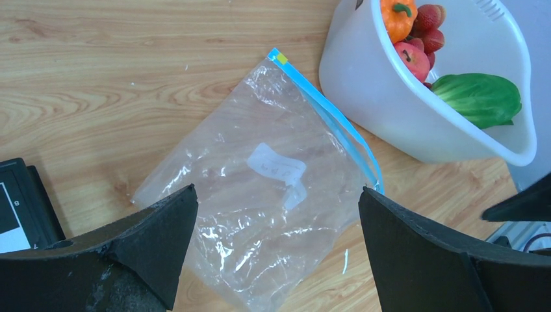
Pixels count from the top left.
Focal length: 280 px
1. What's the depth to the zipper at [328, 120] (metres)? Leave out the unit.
0.419
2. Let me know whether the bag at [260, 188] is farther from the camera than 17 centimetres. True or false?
True.
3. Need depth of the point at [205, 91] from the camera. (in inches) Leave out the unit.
13.4
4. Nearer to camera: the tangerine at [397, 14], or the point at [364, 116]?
tangerine at [397, 14]
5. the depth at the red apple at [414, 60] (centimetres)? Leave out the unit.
38.8
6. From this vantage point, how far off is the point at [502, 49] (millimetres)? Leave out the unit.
486
